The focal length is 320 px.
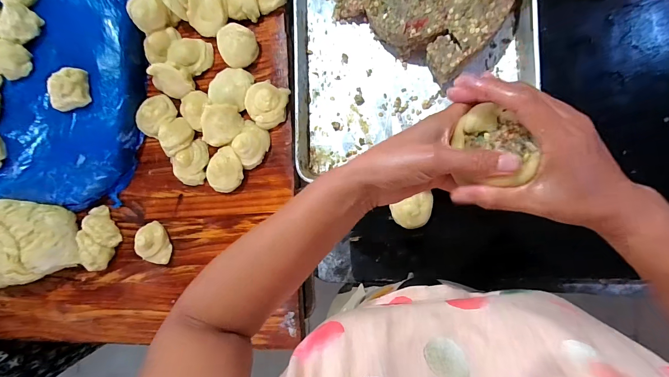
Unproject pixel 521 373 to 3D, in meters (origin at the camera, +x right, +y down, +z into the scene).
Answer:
(0.128, 0.127, 0.216)

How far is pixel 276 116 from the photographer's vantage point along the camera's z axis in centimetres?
57.8

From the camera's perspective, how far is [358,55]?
0.600 m

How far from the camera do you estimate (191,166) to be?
609 millimetres

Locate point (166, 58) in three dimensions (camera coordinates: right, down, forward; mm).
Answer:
(-331, -256, 621)

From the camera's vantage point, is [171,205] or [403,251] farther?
[171,205]

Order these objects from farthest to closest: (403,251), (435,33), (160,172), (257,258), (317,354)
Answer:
(160,172)
(403,251)
(435,33)
(257,258)
(317,354)

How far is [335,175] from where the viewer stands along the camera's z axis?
10.42 inches

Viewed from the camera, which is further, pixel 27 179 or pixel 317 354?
pixel 27 179

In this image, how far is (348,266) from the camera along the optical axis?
2.005 ft

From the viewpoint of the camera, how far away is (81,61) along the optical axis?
2.002 feet

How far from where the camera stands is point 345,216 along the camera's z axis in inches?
10.75

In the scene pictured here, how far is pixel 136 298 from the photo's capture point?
649 millimetres

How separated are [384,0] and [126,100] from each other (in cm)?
53.1

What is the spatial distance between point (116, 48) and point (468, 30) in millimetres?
651

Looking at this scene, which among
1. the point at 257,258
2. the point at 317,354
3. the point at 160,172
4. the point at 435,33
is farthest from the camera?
the point at 160,172

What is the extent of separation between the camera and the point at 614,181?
0.753 ft

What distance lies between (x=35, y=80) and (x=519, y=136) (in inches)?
33.28

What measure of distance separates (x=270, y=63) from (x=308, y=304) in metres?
0.471

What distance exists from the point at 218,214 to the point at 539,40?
0.632 meters

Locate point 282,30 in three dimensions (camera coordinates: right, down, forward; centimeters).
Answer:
(-10.0, -30.5, 60.8)

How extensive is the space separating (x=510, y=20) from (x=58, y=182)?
0.915 metres

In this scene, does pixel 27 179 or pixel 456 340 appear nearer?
pixel 456 340
